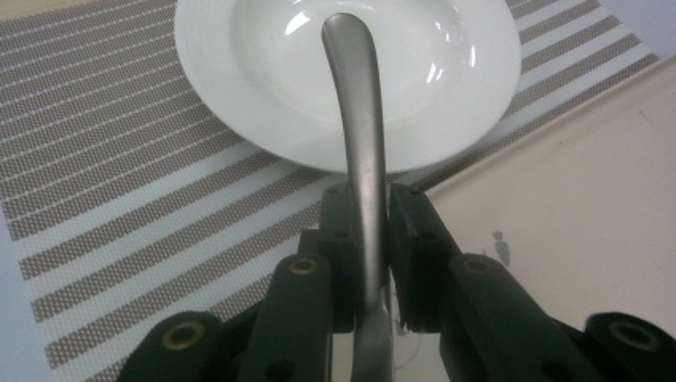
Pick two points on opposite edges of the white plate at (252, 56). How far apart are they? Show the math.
Real span ~ 18.2 cm
Opposite edges: (193, 85), (515, 85)
Apparent span = 515 - 193 = 322 px
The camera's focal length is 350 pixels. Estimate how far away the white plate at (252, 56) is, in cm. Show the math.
Distance from the camera = focal length * real span / apparent span = 350 * 18.2 / 322 = 19.8 cm
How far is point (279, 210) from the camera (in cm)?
19.4
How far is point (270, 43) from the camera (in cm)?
23.1
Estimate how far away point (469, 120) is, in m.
0.19
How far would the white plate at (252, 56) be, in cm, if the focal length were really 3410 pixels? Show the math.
Distance from the camera = focal length * real span / apparent span = 3410 * 18.2 / 322 = 192.7 cm
